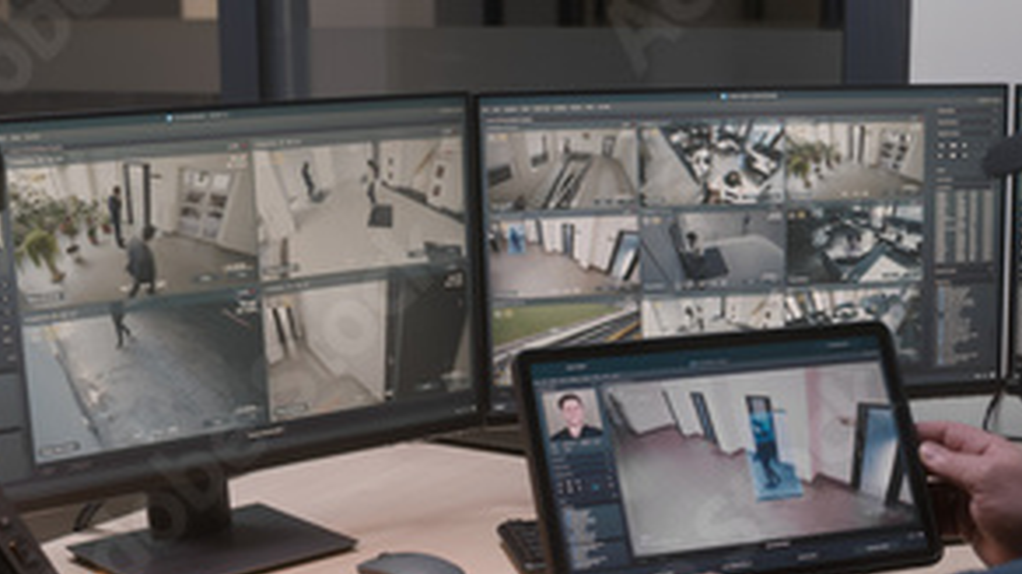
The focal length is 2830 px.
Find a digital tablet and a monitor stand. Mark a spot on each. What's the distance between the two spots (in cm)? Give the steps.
Digital tablet: pixel (722, 460), depth ≈ 211.4 cm
Monitor stand: pixel (208, 544), depth ≈ 227.0 cm
Gap across the image ≈ 41.9 cm
Depth gap = 227.0 − 211.4 = 15.6 cm
Straight-line distance = √(gap across the image² + depth gap²) = √(41.9² + 15.6²) = 44.7 cm
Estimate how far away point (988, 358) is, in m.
2.561
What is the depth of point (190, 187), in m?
2.154
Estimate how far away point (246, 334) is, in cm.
221.7
